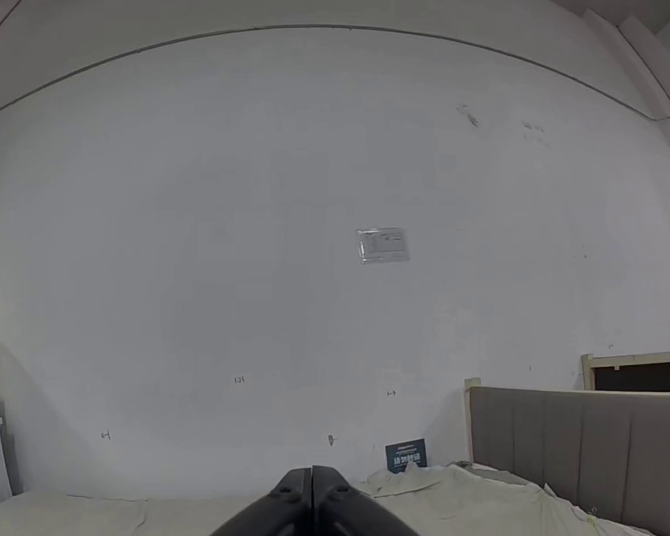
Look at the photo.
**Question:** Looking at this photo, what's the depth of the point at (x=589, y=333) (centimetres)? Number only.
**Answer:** 150.0

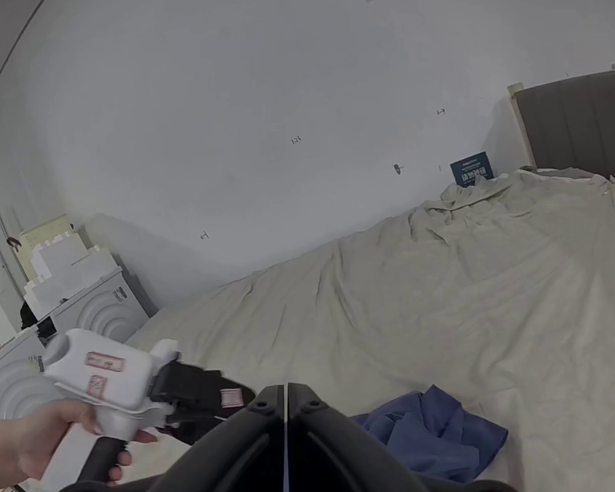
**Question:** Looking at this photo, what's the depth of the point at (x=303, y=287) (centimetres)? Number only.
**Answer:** 87.2

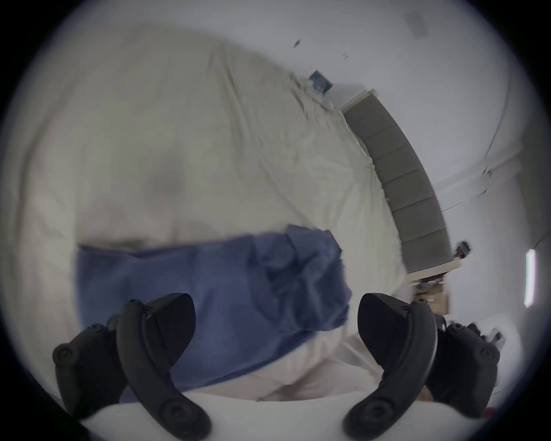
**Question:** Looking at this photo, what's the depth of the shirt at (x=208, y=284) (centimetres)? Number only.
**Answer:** 16.5

